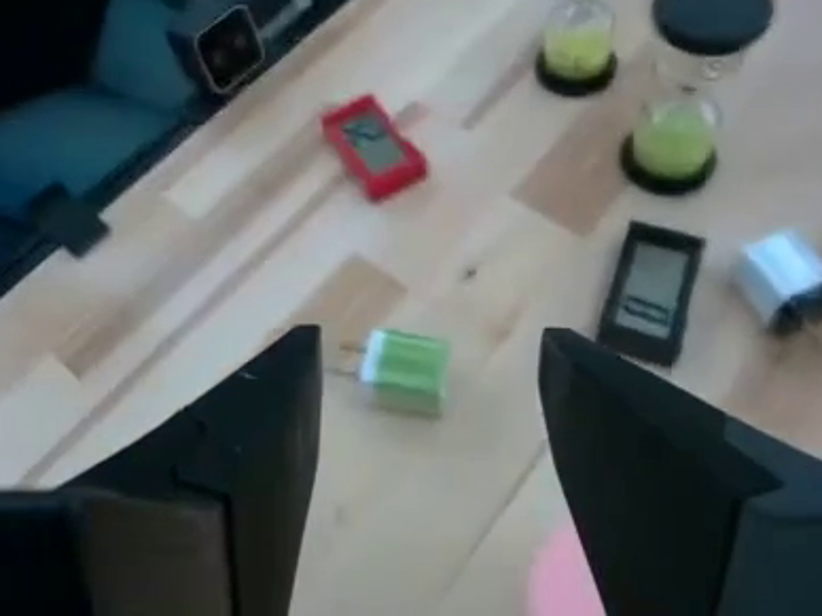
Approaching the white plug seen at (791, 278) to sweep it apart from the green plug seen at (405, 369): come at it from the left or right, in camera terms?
left
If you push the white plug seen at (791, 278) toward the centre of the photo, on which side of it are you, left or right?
right
